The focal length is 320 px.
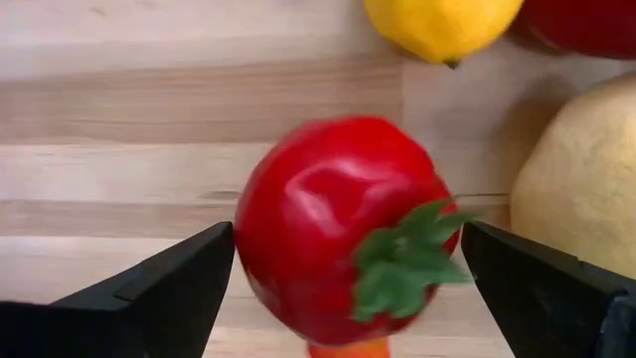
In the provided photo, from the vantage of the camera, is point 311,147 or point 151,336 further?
point 311,147

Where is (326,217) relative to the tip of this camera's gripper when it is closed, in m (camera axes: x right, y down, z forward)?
(-0.010, -0.008, -0.019)

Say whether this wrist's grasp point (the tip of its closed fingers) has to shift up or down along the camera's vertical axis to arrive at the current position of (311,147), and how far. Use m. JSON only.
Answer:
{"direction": "up", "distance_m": 0.028}

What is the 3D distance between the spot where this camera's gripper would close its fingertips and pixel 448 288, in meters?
0.06

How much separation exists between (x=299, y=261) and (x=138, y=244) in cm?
9.9

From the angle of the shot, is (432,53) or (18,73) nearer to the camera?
(432,53)

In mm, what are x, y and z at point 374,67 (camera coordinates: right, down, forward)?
(21, -46, 131)

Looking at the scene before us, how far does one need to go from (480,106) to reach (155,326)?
0.433 feet

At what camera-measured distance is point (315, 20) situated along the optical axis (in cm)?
13.1

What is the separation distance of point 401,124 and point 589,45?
0.210 ft

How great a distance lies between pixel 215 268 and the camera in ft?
0.30

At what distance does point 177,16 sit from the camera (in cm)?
13.4

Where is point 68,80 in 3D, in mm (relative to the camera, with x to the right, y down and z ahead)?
(-114, -45, 142)

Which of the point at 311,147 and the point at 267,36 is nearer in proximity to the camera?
the point at 311,147

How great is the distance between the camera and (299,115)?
0.448 ft

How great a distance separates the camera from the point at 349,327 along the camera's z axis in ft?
0.32

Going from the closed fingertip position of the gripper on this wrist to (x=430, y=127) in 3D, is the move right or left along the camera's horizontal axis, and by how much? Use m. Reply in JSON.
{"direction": "right", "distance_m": 0.034}

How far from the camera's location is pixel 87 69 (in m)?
0.14

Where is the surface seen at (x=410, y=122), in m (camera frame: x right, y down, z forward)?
(0.036, -0.024, 0.134)

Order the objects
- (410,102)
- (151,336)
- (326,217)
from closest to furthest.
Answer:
(151,336)
(326,217)
(410,102)

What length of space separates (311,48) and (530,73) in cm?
8.8

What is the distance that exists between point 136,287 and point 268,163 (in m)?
0.05

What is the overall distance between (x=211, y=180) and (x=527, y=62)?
14.0 centimetres

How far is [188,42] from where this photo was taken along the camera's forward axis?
136 mm

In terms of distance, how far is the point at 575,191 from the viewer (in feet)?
0.30

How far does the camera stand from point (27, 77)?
0.469 ft

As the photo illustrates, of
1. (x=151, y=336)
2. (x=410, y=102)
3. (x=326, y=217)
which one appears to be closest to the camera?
(x=151, y=336)
